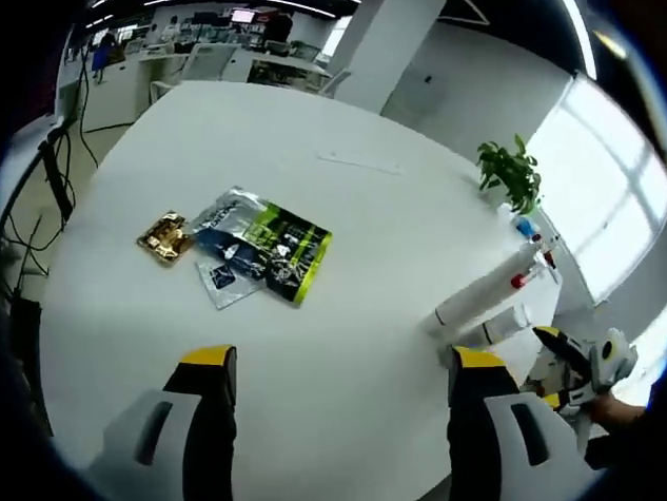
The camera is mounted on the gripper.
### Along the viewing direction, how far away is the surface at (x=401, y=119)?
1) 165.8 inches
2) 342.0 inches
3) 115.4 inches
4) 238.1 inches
3)

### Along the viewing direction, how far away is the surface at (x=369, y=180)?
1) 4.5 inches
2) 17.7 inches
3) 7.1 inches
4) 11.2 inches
2)

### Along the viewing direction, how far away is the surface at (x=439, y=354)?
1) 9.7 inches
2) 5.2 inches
1)

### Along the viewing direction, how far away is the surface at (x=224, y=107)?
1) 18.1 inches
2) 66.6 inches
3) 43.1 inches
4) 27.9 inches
1)

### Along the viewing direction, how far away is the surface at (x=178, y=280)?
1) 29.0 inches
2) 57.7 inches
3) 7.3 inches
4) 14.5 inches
3)

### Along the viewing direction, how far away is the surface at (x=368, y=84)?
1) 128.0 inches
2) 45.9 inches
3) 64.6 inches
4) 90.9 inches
4)

